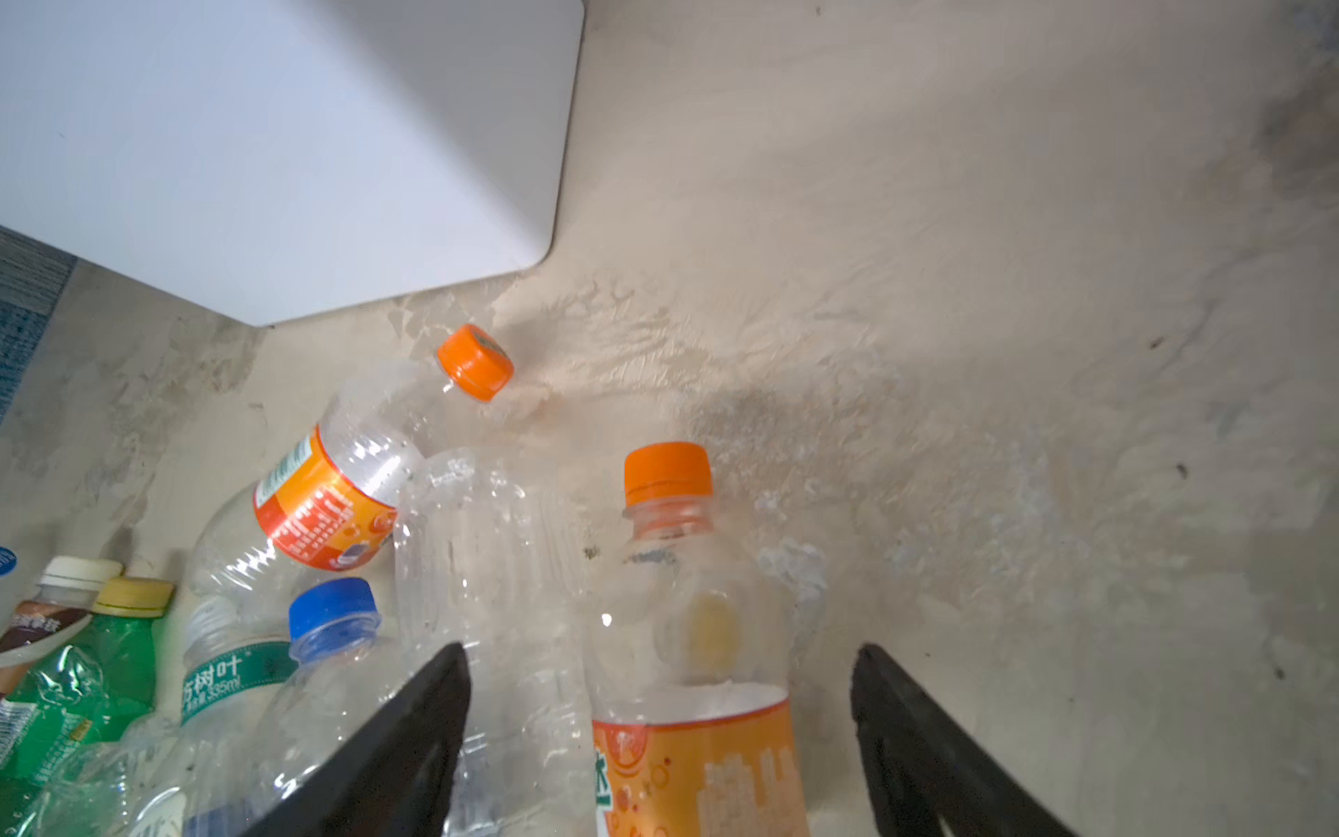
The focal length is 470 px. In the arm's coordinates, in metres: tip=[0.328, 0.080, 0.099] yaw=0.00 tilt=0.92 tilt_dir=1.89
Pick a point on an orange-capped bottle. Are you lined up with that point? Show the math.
Orange-capped bottle: pixel (689, 653)
Going straight down, the gripper lands at: (713, 666)
Error right in the picture ~ -0.007 m
Error up in the picture ~ 0.003 m
Picture right, in the arm's axes = (cos(yaw), sin(yaw)) = (cos(0.00), sin(0.00)) = (1.000, 0.000)
Picture up, in the arm's axes = (-sin(yaw), cos(yaw)) = (0.000, 1.000)
Move = error right * picture right + error up * picture up = -0.007 * (1.000, 0.000) + 0.003 * (0.000, 1.000) = (-0.007, 0.003) m
New position = tip + move = (0.328, 0.080) + (-0.007, 0.003) = (0.321, 0.083) m
Length of the move = sqrt((-0.007)**2 + 0.003**2) = 0.008 m
Lined up (within 0.02 m)? 0.008 < 0.02, so yes
